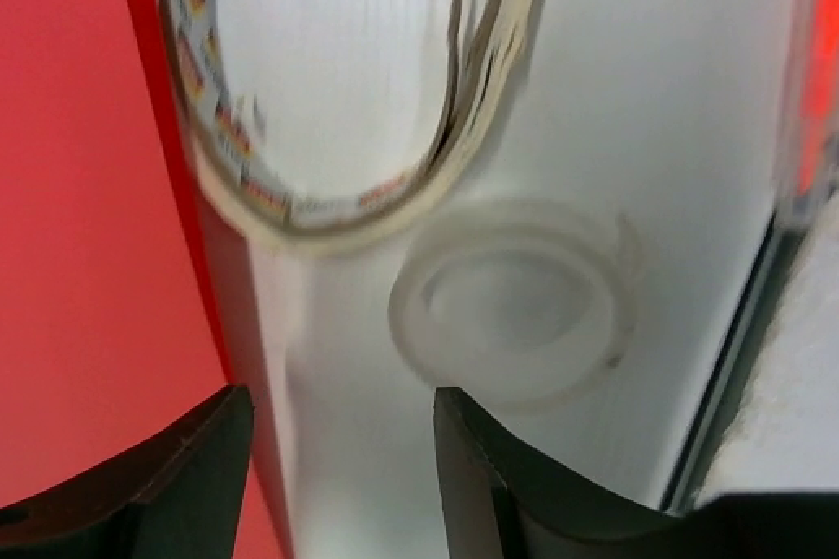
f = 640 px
If the robot visits the tape roll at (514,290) first and then the red plastic folder, which way does it travel between them, left or right?
1) right 2) left

2) left

If x were measured leftward from the right edge, which of the red plastic folder and the image centre would have the higher x, the object or the centre?
1) the object 2) the centre

1) the object

